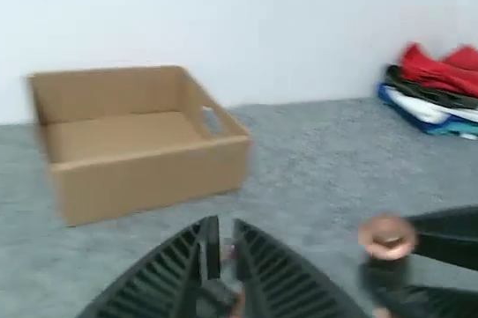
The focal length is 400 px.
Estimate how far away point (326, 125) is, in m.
0.61
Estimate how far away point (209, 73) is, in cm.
57.7
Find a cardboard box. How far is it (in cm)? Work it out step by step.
Location: (130, 144)
Edges: (45, 152), (226, 112)
Size in the image = √((226 - 45)² + (152 - 112)²) = 185 px
True size ≈ 20.5 cm
Depth = focal length · true size / size in the image = 400 · 20.5 / 185 = 44.3 cm
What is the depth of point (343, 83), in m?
0.71
